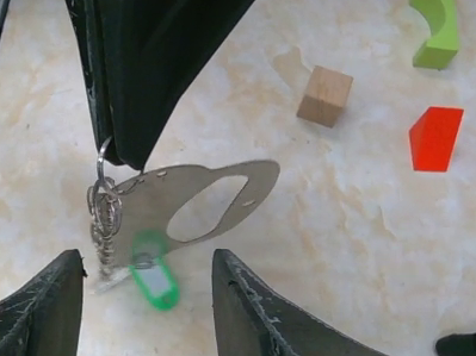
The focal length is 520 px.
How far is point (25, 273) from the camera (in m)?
0.355
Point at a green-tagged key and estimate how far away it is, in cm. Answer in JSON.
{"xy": [152, 280], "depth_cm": 34.6}
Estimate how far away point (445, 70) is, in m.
0.424
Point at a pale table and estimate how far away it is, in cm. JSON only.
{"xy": [325, 295], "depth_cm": 34.9}
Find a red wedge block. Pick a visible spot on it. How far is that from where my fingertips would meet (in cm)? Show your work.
Where the fingertips would meet: pixel (147, 264), depth ≈ 14.9 cm
Red wedge block: pixel (436, 137), depth ≈ 37.6 cm
Forward = object depth - fingertip depth = 37.6 - 14.9 = 22.7 cm
Right of the fingertips ≈ 20.5 cm
Down from the fingertips ≈ -6.1 cm
Straight-line distance = sqrt(forward^2 + right^2 + down^2) = sqrt(22.7^2 + 20.5^2 + (-6.1)^2) = 31.2 cm
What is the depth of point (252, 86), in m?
0.417
